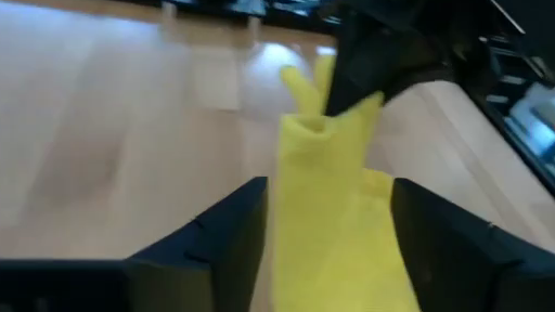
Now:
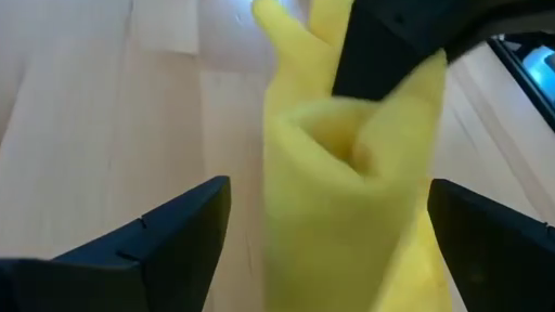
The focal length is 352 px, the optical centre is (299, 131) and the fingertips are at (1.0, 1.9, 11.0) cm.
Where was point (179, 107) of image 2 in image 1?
[227, 147]
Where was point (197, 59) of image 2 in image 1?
[238, 114]
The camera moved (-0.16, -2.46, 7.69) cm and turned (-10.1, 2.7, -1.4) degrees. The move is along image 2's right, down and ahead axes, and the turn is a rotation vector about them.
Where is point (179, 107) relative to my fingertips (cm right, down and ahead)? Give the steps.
Same point in image 1: (227, 147)
Lens distortion: small
Without the rotation = (227, 147) rotated by (10.1, -2.7, 1.4) degrees = (209, 82)
Shift in x = 209 - 179 = 30 px
Pixels from centre = 209 - 299 = -90 px
Depth = (focal length * move right - pixels from centre * move ahead) / shift = (352 * (-0.16) - (-90) * 7.69) / 30 = (-56.32 - (-692.1)) / 30 = 635.78 / 30 = 21.2 cm
Right of the camera = (x - centre x) * depth / focal length = (179 - 299) * 21.2 / 352 = -7.2 cm
Down from the camera = (y - centre y) * depth / focal length = (107 - 131) * 21.2 / 352 = -1.4 cm
Offset = (right, down, depth) - fingertips = (-7.2, -1.4, 21.2) - (1.0, 1.9, 11.0) = (-8.2, -3.3, 10.2) cm
Between the fingers? no
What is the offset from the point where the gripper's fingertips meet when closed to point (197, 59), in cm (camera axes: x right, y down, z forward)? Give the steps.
Same point in image 1: (238, 114)
Lens distortion: small
Without the rotation = (238, 114) rotated by (10.1, -2.7, 1.4) degrees = (220, 48)
Shift in x = 220 - 197 = 23 px
Pixels from centre = 220 - 299 = -79 px
Depth = (focal length * move right - pixels from centre * move ahead) / shift = (352 * (-0.16) - (-79) * 7.69) / 23 = (-56.32 - (-607.51)) / 23 = 551.19 / 23 = 24.0 cm
Right of the camera = (x - centre x) * depth / focal length = (197 - 299) * 24.0 / 352 = -7.0 cm
Down from the camera = (y - centre y) * depth / focal length = (59 - 131) * 24.0 / 352 = -4.9 cm
Offset = (right, down, depth) - fingertips = (-7.0, -4.9, 24.0) - (1.0, 1.9, 11.0) = (-8.0, -6.8, 13.0) cm
Between the fingers? no
